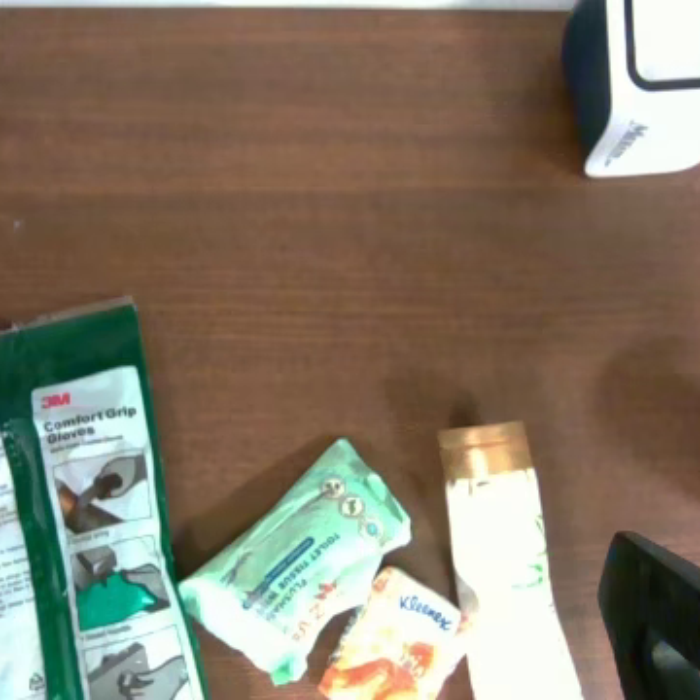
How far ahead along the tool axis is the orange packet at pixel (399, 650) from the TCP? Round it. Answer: 6 inches
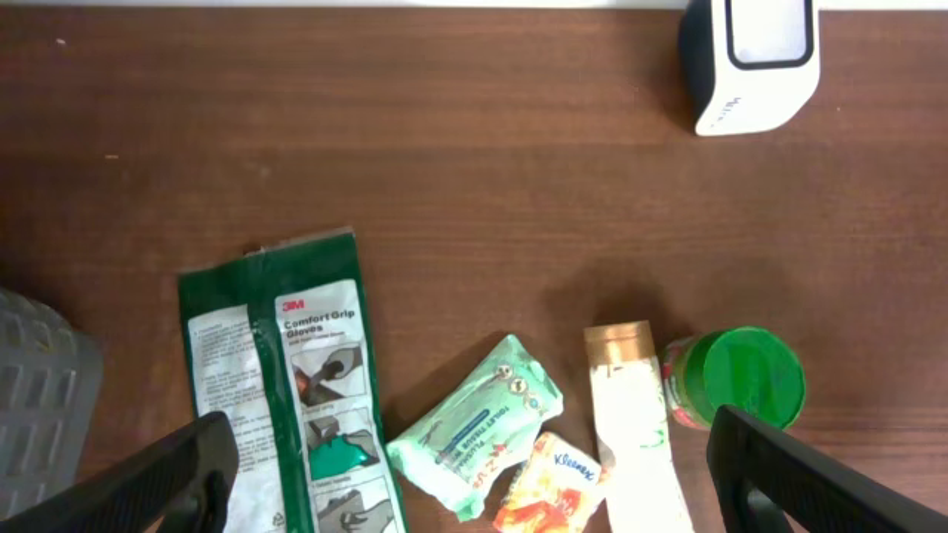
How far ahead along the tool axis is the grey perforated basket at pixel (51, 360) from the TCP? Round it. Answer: 7 inches
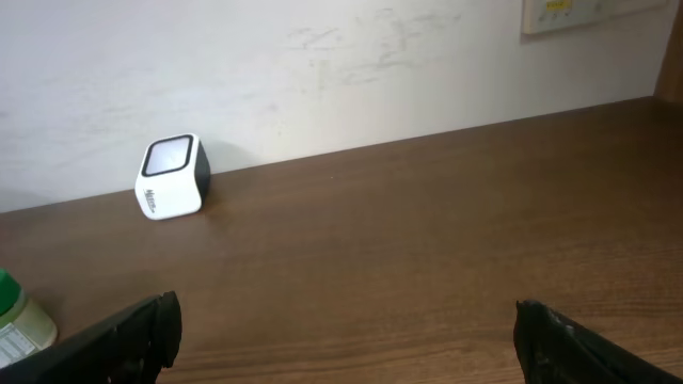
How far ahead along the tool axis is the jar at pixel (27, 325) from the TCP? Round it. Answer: 6 inches
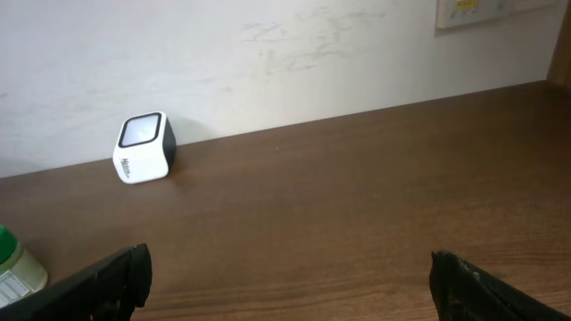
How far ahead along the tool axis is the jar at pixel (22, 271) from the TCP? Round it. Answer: 6 inches
